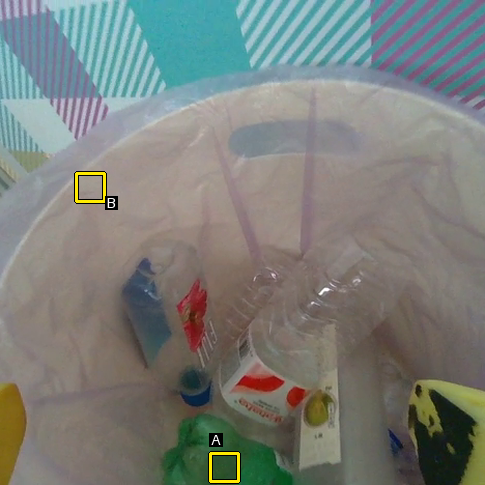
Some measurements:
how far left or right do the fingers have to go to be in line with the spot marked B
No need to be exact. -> 78 mm to the left.
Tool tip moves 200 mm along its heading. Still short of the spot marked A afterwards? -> No.
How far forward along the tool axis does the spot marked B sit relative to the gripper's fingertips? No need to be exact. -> 185 mm.
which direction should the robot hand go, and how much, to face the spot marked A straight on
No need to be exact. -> 9 mm to the right, 195 mm down.
